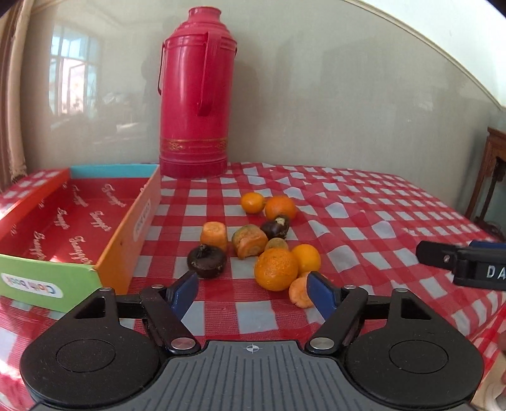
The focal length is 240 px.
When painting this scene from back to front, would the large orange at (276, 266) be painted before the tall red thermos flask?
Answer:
No.
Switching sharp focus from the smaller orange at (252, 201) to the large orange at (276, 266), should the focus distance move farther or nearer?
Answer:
Nearer.
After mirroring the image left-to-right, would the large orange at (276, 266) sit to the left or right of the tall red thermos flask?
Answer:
Left.
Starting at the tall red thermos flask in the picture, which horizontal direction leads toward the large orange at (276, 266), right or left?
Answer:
Right.
